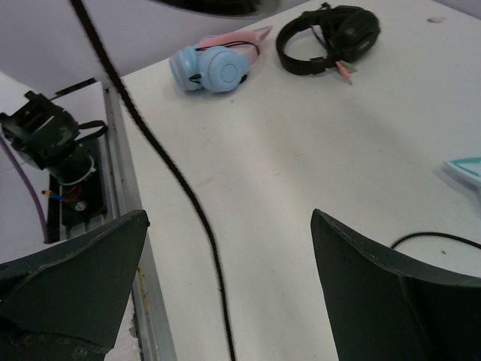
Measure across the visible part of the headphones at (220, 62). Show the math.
Actual size ≈ 16.4 cm
Opposite edges: (171, 71), (257, 57)
Size in the image = √((257 − 171)² + (71 − 57)²) = 87 px
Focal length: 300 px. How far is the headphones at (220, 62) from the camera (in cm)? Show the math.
Depth = focal length × actual size ÷ size in the image = 300 × 16.4 ÷ 87 = 56.6 cm
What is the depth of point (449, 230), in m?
0.34
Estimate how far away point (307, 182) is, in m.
0.41
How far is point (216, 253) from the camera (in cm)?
37.6
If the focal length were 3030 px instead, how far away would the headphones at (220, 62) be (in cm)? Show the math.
Depth = focal length × actual size ÷ size in the image = 3030 × 16.4 ÷ 87 = 571.2 cm
